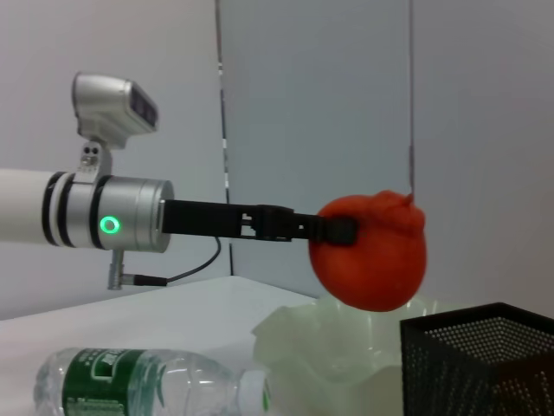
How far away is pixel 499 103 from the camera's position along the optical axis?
0.51 meters

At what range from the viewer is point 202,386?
384 millimetres

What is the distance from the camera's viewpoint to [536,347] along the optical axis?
0.29m

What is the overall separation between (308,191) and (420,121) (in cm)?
21.4

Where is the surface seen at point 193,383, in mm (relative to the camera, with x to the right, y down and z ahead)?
(-65, 127, 384)

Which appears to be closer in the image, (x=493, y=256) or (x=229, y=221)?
(x=229, y=221)

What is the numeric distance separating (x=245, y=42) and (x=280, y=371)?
58.8 cm

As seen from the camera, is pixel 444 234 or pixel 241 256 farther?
pixel 241 256

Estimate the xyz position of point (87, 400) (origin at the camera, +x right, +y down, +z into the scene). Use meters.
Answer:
(-0.141, 0.139, 0.384)

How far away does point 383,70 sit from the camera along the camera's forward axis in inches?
24.33

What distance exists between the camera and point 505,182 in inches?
20.14

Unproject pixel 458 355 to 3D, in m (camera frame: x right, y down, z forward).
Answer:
(0.082, 0.068, 0.247)

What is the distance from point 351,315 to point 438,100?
24.6 cm

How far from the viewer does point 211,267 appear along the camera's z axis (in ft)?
3.01

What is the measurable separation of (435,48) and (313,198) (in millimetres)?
265

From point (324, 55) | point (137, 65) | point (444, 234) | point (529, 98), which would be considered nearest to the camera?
point (529, 98)

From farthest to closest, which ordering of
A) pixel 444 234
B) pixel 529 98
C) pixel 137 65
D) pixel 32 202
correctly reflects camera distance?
1. pixel 137 65
2. pixel 444 234
3. pixel 529 98
4. pixel 32 202

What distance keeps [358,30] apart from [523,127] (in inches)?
9.64

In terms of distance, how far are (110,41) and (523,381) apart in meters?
0.75

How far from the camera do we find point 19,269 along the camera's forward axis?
29.72 inches

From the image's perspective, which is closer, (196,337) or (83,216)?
(83,216)

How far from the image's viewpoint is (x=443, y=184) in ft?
1.86

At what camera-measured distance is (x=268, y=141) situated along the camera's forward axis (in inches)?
32.06
